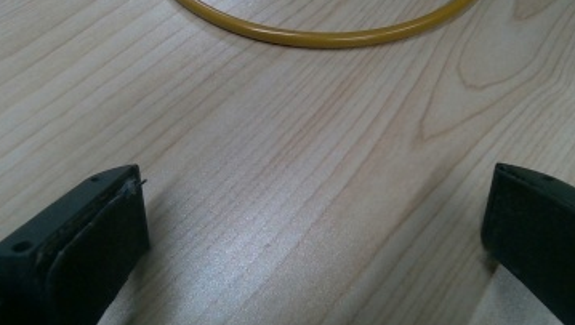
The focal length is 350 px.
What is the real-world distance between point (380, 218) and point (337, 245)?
0.049 feet

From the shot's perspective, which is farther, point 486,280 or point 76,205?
point 486,280

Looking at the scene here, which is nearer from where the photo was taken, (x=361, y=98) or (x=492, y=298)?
(x=492, y=298)

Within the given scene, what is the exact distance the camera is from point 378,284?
3.61 inches

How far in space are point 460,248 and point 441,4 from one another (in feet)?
0.318

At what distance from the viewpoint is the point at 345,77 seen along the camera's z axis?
121 mm

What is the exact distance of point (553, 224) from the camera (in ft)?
0.215

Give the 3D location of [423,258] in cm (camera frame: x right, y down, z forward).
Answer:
(3.7, 2.6, 9.5)

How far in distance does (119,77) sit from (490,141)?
0.126 meters

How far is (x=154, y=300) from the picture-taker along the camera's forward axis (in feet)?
0.292

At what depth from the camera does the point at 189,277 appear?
9.2 centimetres

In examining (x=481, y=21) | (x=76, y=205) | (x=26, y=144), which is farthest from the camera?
(x=481, y=21)

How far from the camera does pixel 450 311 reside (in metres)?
0.089

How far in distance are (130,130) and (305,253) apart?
68 mm

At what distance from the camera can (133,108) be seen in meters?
0.115

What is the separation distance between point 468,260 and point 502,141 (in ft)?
0.135

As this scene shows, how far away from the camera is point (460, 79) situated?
0.122 metres

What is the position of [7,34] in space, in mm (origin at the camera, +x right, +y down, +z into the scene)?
(-108, -49, 128)

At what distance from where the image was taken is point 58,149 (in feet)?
0.353

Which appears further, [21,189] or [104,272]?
[21,189]

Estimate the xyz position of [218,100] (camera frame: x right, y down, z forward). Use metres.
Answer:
(-0.023, -0.021, 0.116)

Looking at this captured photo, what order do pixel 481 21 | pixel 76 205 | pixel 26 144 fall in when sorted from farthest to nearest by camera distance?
pixel 481 21, pixel 26 144, pixel 76 205

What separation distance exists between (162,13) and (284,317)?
4.66 inches
